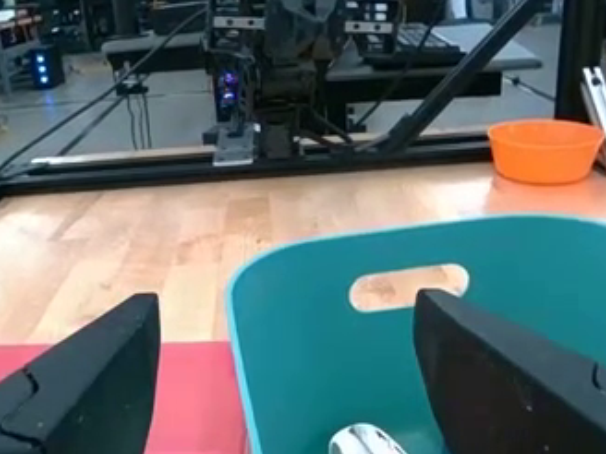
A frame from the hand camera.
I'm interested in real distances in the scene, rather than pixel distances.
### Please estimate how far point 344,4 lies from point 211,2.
Roughly 12.7 centimeters.

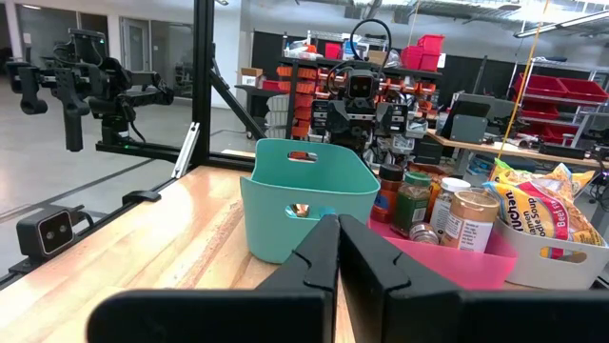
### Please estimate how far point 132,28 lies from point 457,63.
Roughly 514.8 centimeters.

